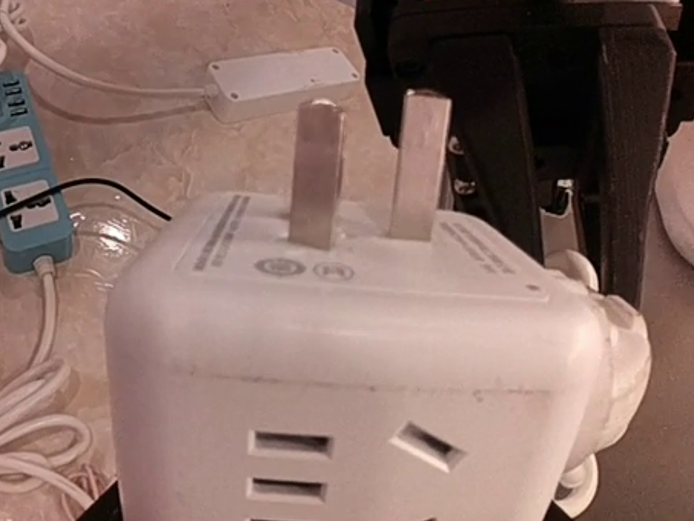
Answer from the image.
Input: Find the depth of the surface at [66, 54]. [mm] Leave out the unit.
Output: 411
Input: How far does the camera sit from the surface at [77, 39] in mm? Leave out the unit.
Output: 426
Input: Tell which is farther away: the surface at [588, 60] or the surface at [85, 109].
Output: surface at [85, 109]
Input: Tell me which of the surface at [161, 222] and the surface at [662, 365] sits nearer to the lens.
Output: surface at [161, 222]
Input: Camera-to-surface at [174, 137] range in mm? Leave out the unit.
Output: 425
